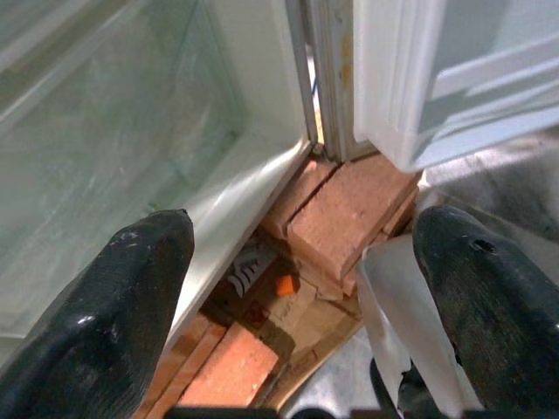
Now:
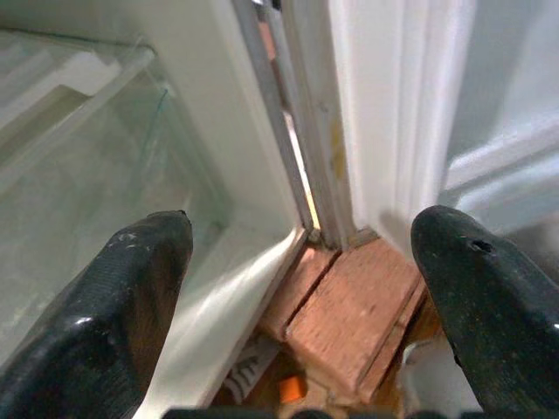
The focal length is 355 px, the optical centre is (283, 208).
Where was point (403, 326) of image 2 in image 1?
[386, 232]
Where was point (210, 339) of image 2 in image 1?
[224, 225]
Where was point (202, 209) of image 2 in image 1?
[220, 116]
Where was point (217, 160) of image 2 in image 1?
[238, 69]
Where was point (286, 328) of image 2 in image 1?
[288, 225]
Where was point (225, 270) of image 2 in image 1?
[238, 171]
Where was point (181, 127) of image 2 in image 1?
[209, 35]
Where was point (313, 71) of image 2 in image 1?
out of view
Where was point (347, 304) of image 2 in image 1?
[341, 208]
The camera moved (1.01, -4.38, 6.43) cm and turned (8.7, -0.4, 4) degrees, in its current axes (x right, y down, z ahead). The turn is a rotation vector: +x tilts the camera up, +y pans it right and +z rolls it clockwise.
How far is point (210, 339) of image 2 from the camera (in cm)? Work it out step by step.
In image 1: (224, 225)
Lens distortion: small
With the camera's turn undone = (224, 225) rotated by (-8.7, 0.4, -4) degrees = (229, 284)
Parallax in y = 284 - 339 = -55 px
Pixels from centre = 284 - 208 = 76 px
Depth = (focal length · move down - pixels from centre · move ahead) / parallax = (355 · (-4.38) - 76 · 6.43) / (-55) = (-1554.9 - 488.68) / (-55) = -2043.58 / (-55) = 37.2 cm
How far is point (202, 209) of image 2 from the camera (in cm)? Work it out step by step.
In image 1: (220, 116)
Lens distortion: small
With the camera's turn undone = (220, 116) rotated by (-8.7, 0.4, -4) degrees = (220, 176)
Parallax in y = 176 - 209 = -33 px
Pixels from centre = 176 - 208 = -32 px
Depth = (focal length · move down - pixels from centre · move ahead) / parallax = (355 · (-4.38) - (-32) · 6.43) / (-33) = (-1554.9 - (-205.76)) / (-33) = -1349.14 / (-33) = 40.9 cm
